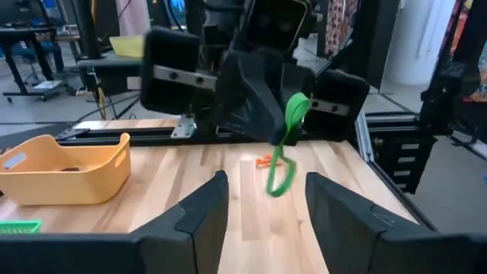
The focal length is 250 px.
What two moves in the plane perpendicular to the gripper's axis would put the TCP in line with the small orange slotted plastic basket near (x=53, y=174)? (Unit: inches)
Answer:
left 12.2 and down 5.0
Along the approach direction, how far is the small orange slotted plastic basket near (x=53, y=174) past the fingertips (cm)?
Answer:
24.0
